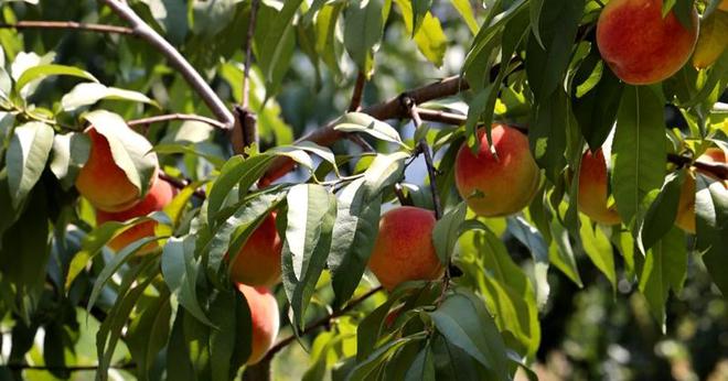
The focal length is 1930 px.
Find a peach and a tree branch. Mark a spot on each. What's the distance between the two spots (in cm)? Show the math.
Peach: at (498, 173), depth ≈ 154.4 cm
Tree branch: at (377, 113), depth ≈ 166.7 cm
Offset across the image ≈ 10.9 cm
Depth offset = 166.7 − 154.4 = 12.3 cm
Distance = √(offset across the image² + depth offset²) = √(10.9² + 12.3²) = 16.4 cm
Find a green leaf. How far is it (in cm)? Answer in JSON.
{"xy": [306, 243], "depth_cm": 133.9}
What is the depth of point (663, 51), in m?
1.35
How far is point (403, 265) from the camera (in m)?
1.47
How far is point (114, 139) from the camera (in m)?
1.65
